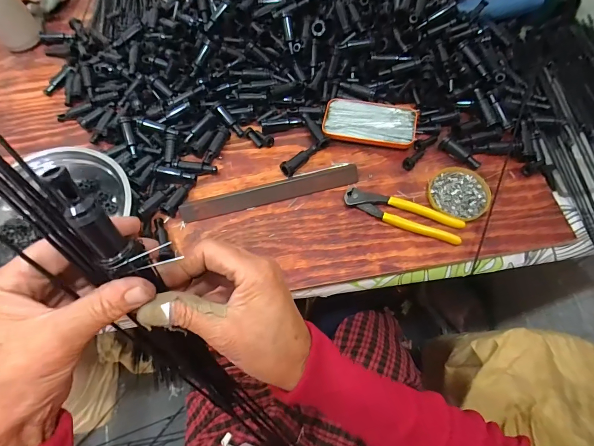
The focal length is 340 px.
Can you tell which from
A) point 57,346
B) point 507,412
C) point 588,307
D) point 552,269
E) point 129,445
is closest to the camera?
point 57,346

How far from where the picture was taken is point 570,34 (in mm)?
635

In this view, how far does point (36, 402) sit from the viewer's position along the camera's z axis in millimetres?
196

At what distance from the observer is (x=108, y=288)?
21.4 centimetres

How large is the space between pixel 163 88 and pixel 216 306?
1.582 feet

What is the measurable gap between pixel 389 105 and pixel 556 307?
68.5cm

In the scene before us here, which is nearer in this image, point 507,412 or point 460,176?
point 460,176

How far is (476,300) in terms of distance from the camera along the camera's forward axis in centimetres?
107.7

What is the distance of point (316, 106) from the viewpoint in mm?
584

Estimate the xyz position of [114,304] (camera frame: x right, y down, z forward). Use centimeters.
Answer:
(-11.4, 5.0, 21.3)

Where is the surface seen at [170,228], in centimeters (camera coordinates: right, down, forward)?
(-18.5, 0.8, 50.3)

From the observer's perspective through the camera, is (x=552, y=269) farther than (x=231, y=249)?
Yes

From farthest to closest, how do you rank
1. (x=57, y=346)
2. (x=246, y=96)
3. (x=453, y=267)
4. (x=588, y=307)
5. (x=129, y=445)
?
1. (x=129, y=445)
2. (x=588, y=307)
3. (x=246, y=96)
4. (x=453, y=267)
5. (x=57, y=346)

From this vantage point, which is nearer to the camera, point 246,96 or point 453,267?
point 453,267

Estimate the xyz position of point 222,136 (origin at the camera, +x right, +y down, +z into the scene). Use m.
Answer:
(-0.121, -0.140, 0.556)

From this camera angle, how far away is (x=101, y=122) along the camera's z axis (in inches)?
22.88

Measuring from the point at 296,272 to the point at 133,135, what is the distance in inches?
13.51

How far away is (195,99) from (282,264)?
12.72 inches

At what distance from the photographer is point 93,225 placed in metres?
0.194

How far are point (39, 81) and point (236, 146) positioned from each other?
430mm

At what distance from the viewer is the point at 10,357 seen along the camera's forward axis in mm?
185

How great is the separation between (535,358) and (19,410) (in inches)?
28.38

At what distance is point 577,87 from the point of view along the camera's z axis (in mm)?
583
